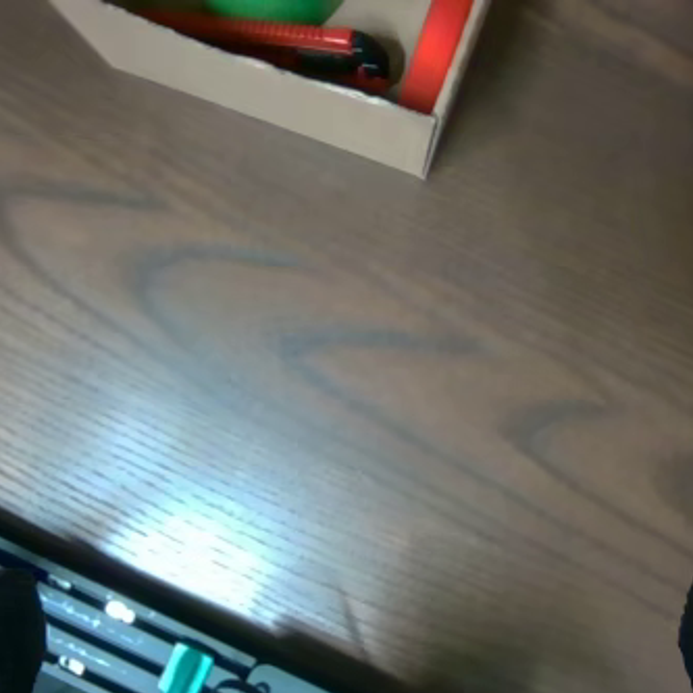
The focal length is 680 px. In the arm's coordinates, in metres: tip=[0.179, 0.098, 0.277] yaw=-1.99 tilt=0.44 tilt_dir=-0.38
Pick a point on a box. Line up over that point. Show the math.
Box: pixel (329, 113)
Spot straight below the gripper: (370, 437)
Offset right in the image: about -0.020 m
Offset up in the image: about 0.158 m
Image right, in the arm's axes = (cos(yaw), sin(yaw)) = (cos(-1.99), sin(-1.99)) = (-0.407, -0.913)
Image up, in the arm's axes = (-sin(yaw), cos(yaw)) = (0.913, -0.407)
Move = offset right * image right + offset up * image up = -0.020 * (-0.407, -0.913) + 0.158 * (0.913, -0.407) = (0.152, -0.046) m
Goal = tip + move = (0.179, 0.098) + (0.152, -0.046) = (0.331, 0.052) m
Length of the move = sqrt(0.152^2 + (-0.046)^2) = 0.159 m
Lined up already (within 0.02 m)? 0.159 >= 0.02, so no
